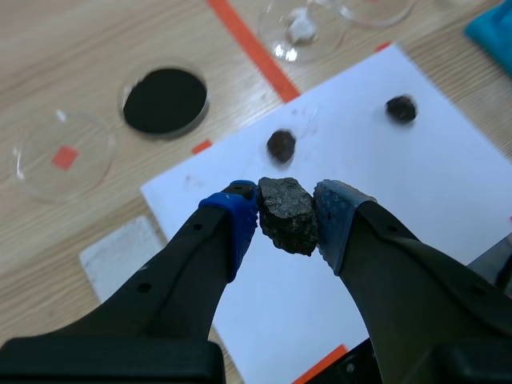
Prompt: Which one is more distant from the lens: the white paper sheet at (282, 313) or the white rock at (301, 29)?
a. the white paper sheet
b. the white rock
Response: b

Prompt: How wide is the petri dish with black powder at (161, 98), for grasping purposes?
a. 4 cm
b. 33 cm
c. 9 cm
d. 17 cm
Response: c

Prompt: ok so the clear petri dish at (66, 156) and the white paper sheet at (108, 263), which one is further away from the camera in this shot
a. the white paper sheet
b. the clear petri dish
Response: b

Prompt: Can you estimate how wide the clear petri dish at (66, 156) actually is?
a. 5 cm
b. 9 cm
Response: b

